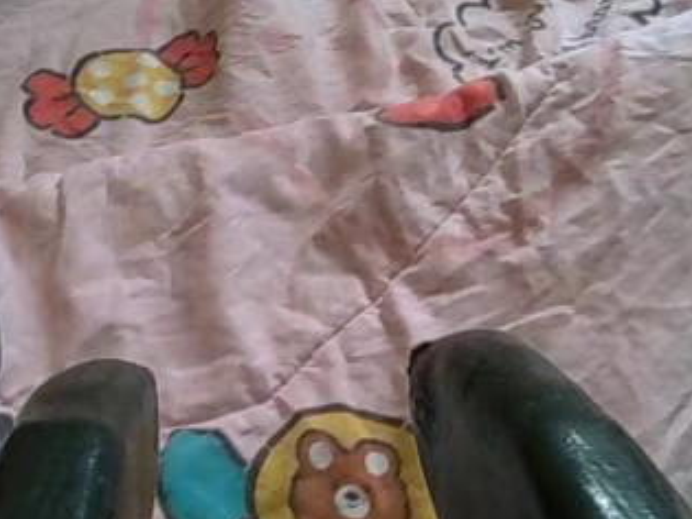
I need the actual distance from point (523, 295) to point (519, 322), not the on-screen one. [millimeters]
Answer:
around 12 mm
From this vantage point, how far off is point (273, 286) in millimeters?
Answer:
around 369 mm
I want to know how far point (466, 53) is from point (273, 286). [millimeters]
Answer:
around 217 mm
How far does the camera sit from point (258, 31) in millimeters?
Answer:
around 504 mm
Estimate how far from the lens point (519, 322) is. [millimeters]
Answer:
around 343 mm
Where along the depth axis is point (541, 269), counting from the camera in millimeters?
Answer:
around 353 mm
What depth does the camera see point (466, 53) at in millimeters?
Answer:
around 515 mm
